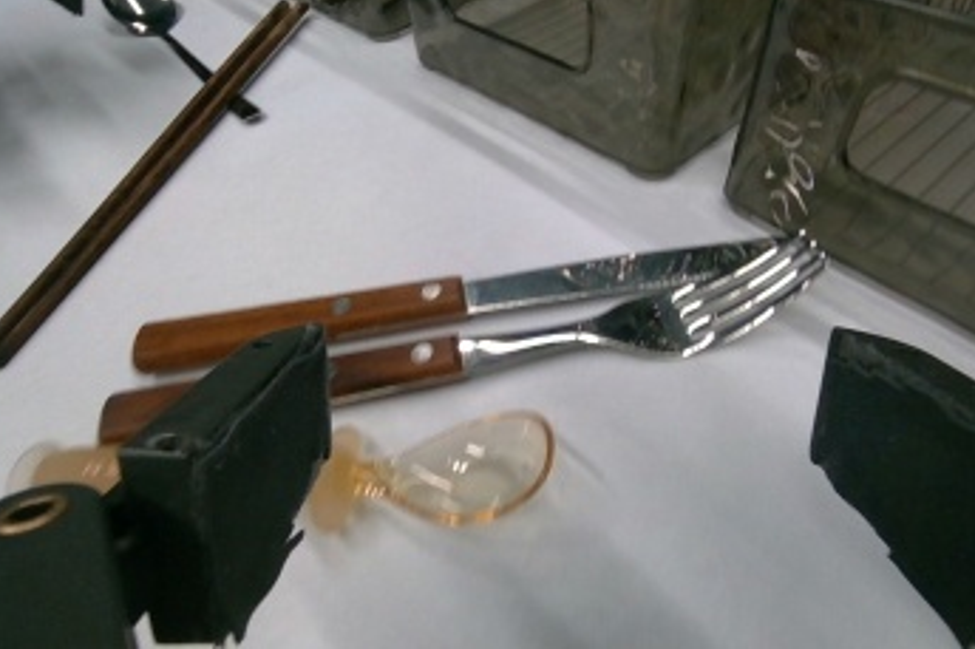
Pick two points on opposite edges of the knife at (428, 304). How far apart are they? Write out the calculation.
True size ≈ 18.9 cm
Edge pixels: (135, 350), (768, 252)
Size in the image = √((768 − 135)² + (350 − 252)²) = 641 px
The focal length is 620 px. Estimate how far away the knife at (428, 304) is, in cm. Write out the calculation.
Distance from the camera = focal length × true size / size in the image = 620 × 18.9 / 641 = 18.3 cm
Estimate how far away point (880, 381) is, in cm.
8.2
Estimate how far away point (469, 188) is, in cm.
23.0
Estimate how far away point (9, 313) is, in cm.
19.9
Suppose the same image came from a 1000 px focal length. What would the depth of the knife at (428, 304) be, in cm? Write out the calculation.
Distance from the camera = focal length × true size / size in the image = 1000 × 18.9 / 641 = 29.5 cm
